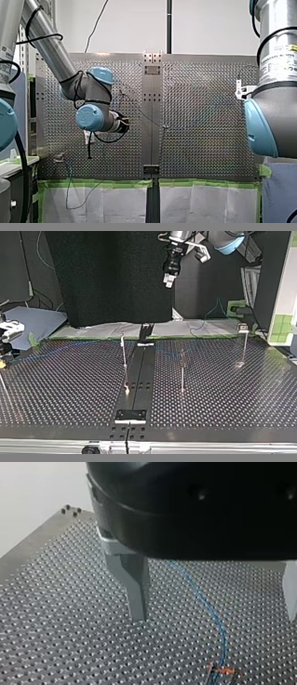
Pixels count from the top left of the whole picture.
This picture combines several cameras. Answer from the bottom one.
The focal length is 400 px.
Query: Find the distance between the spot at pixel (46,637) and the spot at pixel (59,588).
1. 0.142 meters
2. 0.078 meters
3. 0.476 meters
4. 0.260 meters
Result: 1
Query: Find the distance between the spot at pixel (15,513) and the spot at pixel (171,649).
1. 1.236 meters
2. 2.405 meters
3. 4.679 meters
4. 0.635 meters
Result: 1
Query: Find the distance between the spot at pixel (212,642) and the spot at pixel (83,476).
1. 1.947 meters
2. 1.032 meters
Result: 2
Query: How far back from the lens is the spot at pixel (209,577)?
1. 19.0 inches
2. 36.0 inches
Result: 2
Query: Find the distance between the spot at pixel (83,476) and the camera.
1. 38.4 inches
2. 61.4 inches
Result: 2
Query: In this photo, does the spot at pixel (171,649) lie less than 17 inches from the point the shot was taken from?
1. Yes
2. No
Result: 2
